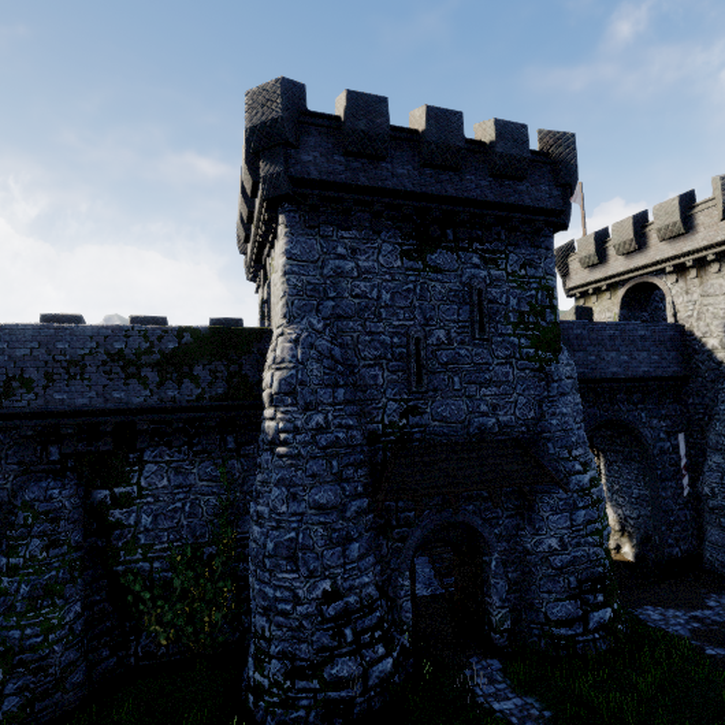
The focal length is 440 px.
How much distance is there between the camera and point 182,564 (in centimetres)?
1406

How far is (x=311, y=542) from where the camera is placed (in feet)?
37.2

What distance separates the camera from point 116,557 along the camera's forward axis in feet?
45.0

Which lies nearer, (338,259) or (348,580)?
(348,580)

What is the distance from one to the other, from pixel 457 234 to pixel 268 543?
430 inches

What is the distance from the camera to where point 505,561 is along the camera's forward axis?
1414 cm

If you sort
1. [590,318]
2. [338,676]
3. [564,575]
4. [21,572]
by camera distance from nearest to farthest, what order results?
1. [338,676]
2. [21,572]
3. [564,575]
4. [590,318]

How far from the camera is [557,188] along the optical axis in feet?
50.0

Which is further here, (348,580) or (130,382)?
(130,382)

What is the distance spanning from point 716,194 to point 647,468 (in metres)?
12.8

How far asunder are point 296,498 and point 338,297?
5.78 metres

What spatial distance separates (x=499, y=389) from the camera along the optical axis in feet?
47.6

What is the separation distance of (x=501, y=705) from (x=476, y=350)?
9.61m

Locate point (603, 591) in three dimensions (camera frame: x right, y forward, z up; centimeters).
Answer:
(778, 1420, -734)

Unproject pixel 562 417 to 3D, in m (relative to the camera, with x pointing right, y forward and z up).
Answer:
(6.88, 14.92, -1.87)

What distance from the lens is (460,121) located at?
44.7ft

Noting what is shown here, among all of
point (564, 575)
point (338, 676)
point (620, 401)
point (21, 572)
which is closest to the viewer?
point (338, 676)

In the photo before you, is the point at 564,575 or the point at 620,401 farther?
the point at 620,401

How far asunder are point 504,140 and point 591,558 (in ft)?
45.7

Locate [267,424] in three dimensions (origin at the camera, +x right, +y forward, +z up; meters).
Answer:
(-2.63, 12.30, -1.71)

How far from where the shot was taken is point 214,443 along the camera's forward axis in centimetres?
1455

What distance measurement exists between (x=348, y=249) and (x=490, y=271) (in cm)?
504

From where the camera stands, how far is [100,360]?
44.2ft
